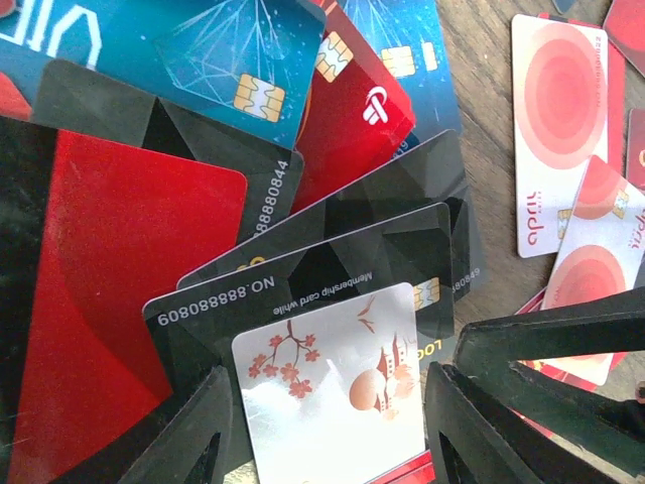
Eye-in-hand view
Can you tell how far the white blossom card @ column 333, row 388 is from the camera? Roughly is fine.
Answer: 4 inches.
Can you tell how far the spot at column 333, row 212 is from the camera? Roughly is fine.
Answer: 4 inches.
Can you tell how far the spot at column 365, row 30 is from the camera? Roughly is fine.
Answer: 4 inches.
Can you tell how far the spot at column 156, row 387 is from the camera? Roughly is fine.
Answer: 4 inches.
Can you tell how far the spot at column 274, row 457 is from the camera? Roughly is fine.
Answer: 4 inches.
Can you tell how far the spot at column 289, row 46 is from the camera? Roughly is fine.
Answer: 4 inches.
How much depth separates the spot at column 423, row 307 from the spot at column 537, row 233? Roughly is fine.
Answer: 1 inch.
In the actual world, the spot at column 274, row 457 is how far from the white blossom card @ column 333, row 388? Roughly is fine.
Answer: 1 inch.
